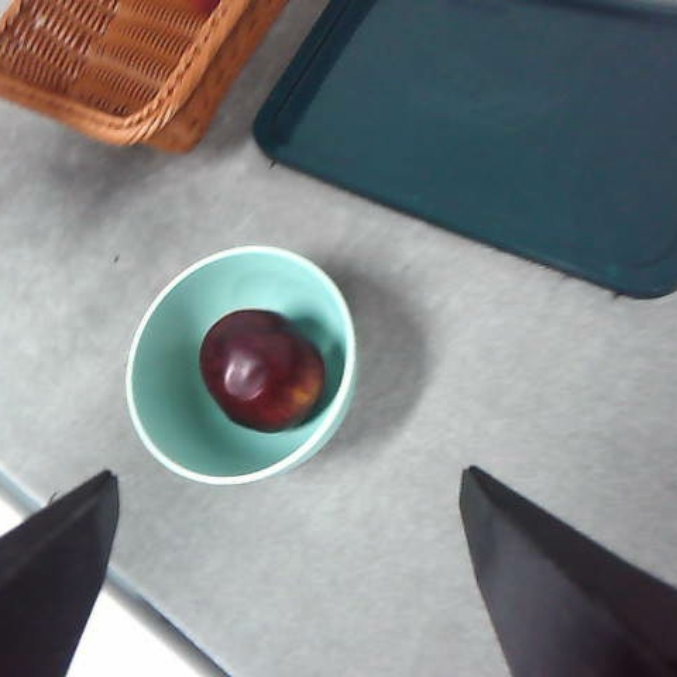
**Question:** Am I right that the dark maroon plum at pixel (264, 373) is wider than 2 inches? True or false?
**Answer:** true

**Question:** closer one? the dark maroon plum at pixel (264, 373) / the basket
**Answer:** the dark maroon plum

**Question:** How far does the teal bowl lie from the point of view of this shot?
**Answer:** 13.2 inches

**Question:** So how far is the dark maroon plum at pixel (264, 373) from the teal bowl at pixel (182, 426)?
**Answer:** 2.6 inches

